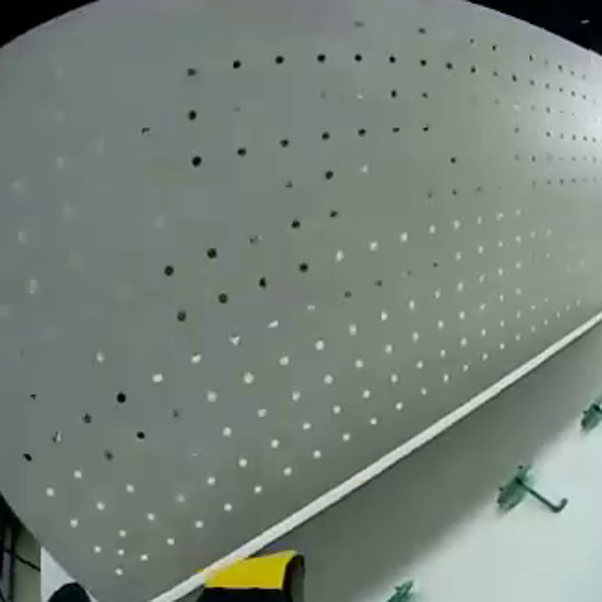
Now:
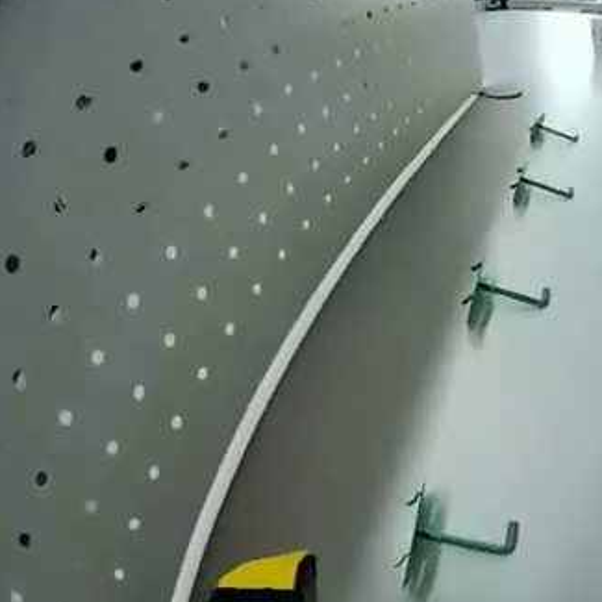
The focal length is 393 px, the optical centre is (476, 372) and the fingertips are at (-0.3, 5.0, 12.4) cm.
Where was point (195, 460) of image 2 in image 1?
[254, 512]
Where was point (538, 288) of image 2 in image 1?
[559, 497]
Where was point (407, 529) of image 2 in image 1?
out of view
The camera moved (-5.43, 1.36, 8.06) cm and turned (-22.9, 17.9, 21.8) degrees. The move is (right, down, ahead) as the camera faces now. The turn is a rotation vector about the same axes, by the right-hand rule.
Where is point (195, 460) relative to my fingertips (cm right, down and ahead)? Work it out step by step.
Match in image 1: (254, 512)
Lens distortion: too large to triangulate
Depth ≈ 14.8 cm
Right of the camera ≈ -13.3 cm
Down from the camera ≈ 4.1 cm
From the fingertips = (right, down, depth) - fingertips = (-13.3, 4.1, 14.8) - (-0.3, 5.0, 12.4) = (-13.0, -0.9, 2.4) cm
Would the fingertips close on that exact spot? no
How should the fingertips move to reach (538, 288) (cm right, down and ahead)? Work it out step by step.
Match in image 1: (559, 497)
Lens distortion: too large to triangulate
Depth ≈ 22.3 cm
Right of the camera ≈ 3.6 cm
Down from the camera ≈ -4.9 cm
From the fingertips = (right, down, depth) - fingertips = (3.6, -4.9, 22.3) - (-0.3, 5.0, 12.4) = (3.9, -9.9, 9.9) cm
Would the fingertips close on that exact spot? no
